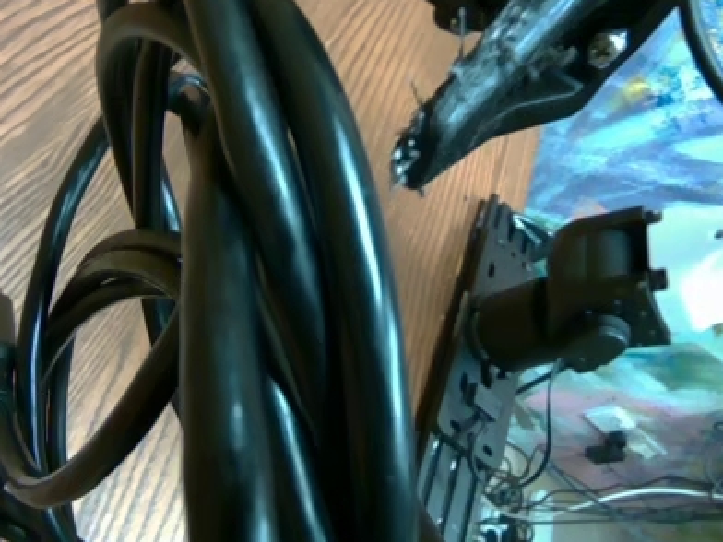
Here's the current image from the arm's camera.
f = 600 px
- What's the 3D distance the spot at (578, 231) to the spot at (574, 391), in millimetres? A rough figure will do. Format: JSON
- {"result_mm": 1244}
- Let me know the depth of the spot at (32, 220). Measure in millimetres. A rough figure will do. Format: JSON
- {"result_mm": 312}
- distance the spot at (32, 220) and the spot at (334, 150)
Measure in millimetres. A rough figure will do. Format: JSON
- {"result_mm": 299}
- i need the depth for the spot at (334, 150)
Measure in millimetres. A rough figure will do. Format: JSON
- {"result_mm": 66}
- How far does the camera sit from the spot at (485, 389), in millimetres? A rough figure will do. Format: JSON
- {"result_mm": 445}
